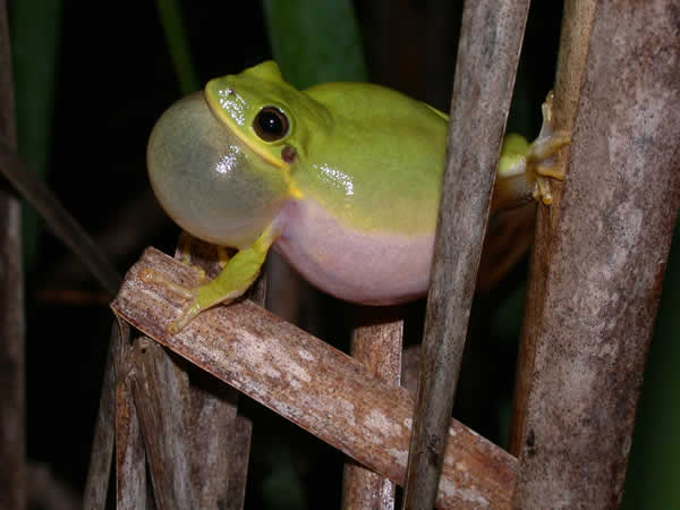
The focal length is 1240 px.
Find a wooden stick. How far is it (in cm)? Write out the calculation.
Pixel: (312, 384)
Opposite edges: (125, 282), (509, 496)
Size in pixels = √((509 - 125)² + (496 - 282)²) = 440 px
Physical size ≈ 5.6 cm
Distance from the camera = focal length · physical size / size in pixels = 1240 · 5.6 / 440 = 15.8 cm
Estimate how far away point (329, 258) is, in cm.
15.2
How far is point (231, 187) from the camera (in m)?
0.148
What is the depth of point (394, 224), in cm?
14.8
